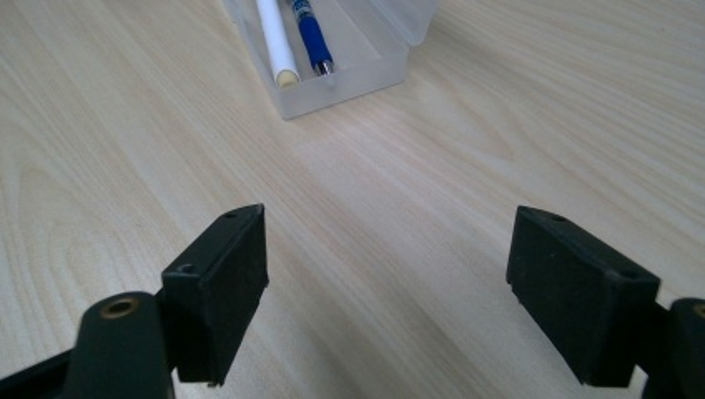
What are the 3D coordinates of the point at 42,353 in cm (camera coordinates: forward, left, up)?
(12.2, 10.6, -5.3)

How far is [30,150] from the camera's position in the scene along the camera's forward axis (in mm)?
170

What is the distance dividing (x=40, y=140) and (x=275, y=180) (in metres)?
0.119

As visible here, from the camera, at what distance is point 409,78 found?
0.642 feet

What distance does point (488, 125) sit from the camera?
17.7 centimetres

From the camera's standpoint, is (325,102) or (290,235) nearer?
(290,235)

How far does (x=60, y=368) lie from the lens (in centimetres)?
5.6

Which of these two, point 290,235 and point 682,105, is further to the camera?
point 682,105

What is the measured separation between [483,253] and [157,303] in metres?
0.116

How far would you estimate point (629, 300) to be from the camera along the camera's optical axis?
0.065 m

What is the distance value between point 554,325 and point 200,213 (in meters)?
0.132

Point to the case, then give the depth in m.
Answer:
(350, 87), 0.180 m

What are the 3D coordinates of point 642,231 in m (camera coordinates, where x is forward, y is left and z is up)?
(0.145, -0.118, -0.013)

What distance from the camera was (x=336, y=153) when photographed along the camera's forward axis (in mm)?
168

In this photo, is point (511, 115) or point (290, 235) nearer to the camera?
point (290, 235)

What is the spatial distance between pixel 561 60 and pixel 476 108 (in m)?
0.068

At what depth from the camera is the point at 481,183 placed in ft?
0.521

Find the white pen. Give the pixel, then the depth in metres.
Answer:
[276, 40], 0.191 metres

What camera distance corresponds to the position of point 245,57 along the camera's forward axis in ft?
0.675
